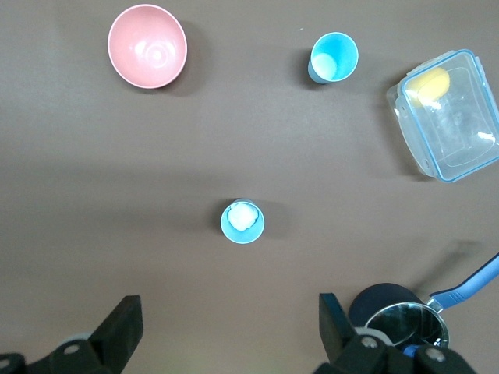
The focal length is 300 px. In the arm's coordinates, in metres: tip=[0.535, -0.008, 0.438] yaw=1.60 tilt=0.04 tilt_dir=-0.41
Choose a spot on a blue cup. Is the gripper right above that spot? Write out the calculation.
Blue cup: at (242, 237)
Where the gripper would land: (247, 184)
Gap right in the picture ≈ -0.012 m
Gap up in the picture ≈ -0.101 m
Picture right, in the arm's axes = (cos(yaw), sin(yaw)) = (cos(1.60), sin(1.60)) = (-0.029, 1.000)
Picture up, in the arm's axes = (-sin(yaw), cos(yaw)) = (-1.000, -0.029)
Move = gap right * picture right + gap up * picture up = -0.012 * (-0.029, 1.000) + (-0.101) * (-1.000, -0.029) = (0.101, -0.009) m
Goal = tip + move = (0.535, -0.008) + (0.101, -0.009) = (0.636, -0.017) m
Length of the move = sqrt(0.101^2 + (-0.009)^2) = 0.101 m
Lined up (within 0.02 m)? 0.101 >= 0.02, so no
